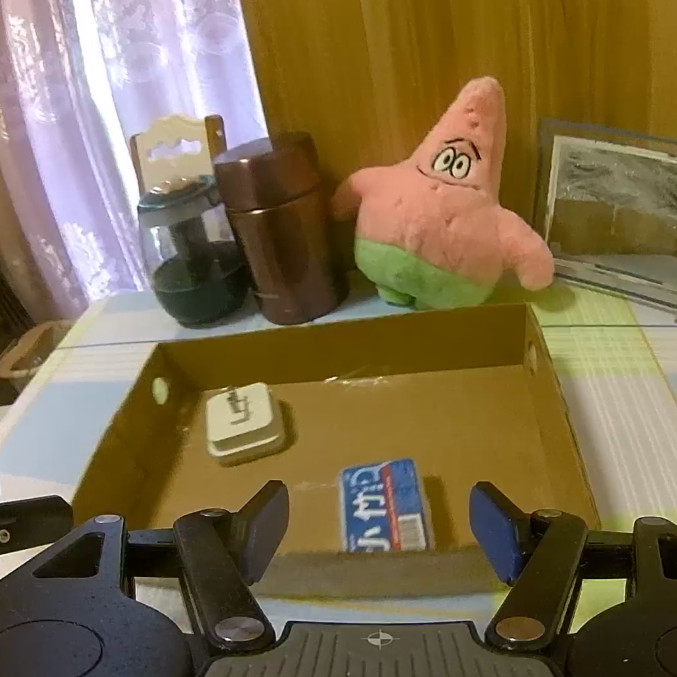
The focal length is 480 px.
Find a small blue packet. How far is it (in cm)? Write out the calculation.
Pixel: (381, 513)
Endpoints: (339, 515), (425, 502)
Size in the image = √((425 − 339)² + (515 − 502)²) = 87 px
Physical size ≈ 5.3 cm
Depth = focal length × physical size / size in the image = 480 × 5.3 / 87 = 29.2 cm
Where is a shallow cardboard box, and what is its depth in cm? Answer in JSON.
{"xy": [460, 391], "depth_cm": 39.7}
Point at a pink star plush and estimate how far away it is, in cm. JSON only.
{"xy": [435, 235], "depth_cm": 41.5}
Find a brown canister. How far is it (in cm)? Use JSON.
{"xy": [268, 180], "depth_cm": 42.7}
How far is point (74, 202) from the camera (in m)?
1.387
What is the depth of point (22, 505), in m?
0.135
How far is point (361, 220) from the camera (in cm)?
46.8
